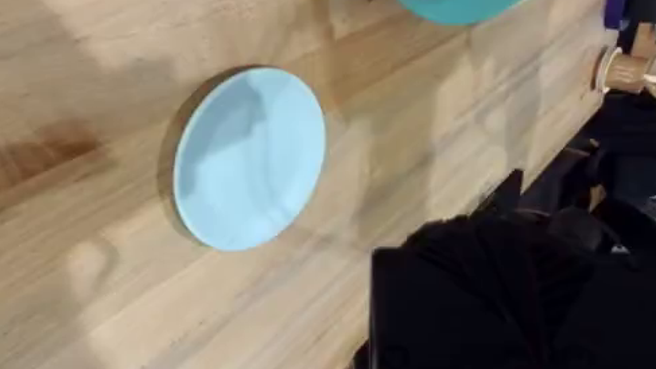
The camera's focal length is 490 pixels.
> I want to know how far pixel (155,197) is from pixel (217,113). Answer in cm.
5.6
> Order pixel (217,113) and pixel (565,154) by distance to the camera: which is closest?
pixel (217,113)
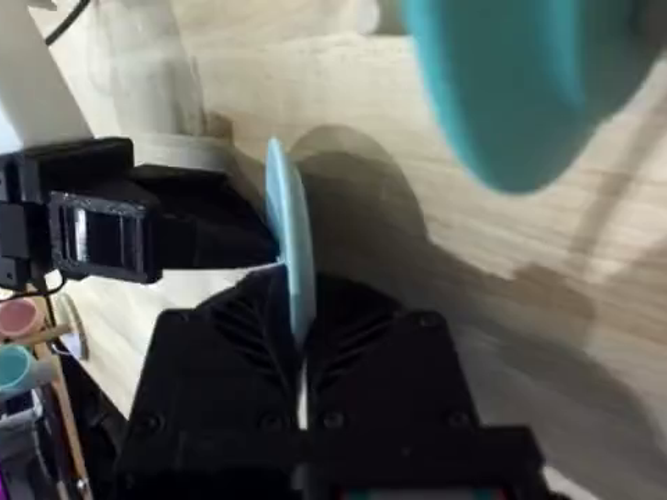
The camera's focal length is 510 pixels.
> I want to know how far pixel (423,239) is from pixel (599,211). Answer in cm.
6.4
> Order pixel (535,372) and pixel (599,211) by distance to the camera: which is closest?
pixel (599,211)
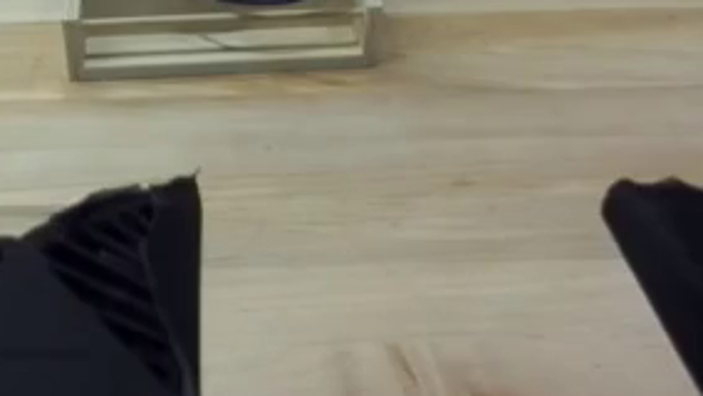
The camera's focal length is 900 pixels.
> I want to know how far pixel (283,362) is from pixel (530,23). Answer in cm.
32.5
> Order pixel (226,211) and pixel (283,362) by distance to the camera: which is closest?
pixel (283,362)
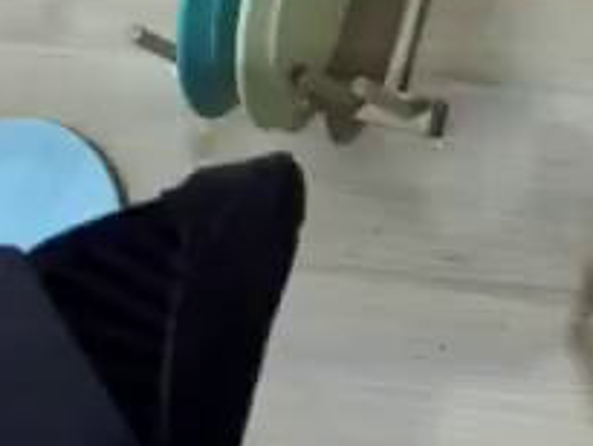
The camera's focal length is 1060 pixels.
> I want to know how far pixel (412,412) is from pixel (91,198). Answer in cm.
18.1
